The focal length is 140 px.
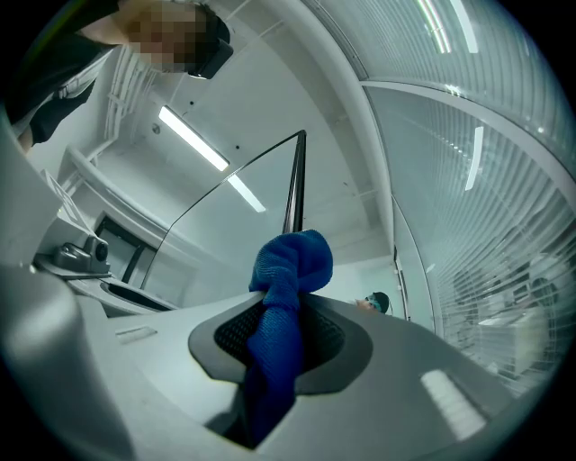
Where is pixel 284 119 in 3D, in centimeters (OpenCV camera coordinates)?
(-5.6, -129.7, 134.5)

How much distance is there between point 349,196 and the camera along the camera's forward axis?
2.011 m

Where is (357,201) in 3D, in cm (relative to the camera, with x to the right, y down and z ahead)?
(110.6, -45.6, 205.0)

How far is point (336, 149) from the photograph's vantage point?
1527 millimetres

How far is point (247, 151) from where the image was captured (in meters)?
1.690

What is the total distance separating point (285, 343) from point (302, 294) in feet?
0.118

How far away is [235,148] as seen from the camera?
1.655 metres

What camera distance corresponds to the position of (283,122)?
4.499ft

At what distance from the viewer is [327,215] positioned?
2371 millimetres

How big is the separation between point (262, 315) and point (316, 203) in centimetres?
223.6

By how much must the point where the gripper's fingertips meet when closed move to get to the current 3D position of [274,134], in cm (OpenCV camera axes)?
(-18.7, -123.8, 138.9)

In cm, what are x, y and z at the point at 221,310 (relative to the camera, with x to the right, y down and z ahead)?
(-4.0, 4.8, 6.8)

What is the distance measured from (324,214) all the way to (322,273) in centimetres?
235.4

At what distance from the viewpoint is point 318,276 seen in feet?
0.358

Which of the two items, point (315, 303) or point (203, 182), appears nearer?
point (315, 303)

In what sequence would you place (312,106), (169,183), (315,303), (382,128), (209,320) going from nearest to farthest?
(209,320) < (315,303) < (382,128) < (312,106) < (169,183)

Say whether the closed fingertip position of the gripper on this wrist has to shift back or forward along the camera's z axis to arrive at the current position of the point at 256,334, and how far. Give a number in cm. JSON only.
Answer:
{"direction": "back", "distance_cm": 3.4}

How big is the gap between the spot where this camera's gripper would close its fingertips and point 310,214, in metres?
2.352

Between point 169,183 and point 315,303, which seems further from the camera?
point 169,183

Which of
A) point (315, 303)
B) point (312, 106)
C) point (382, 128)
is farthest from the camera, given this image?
point (312, 106)

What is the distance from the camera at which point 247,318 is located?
0.240ft

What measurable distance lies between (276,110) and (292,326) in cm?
187.8

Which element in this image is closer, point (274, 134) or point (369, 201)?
point (274, 134)

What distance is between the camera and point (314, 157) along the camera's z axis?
164.4cm

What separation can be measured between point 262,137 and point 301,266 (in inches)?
75.02

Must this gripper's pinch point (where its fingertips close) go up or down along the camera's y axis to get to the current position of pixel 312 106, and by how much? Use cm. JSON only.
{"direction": "up", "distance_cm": 142.1}

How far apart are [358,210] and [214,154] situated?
7.434 ft
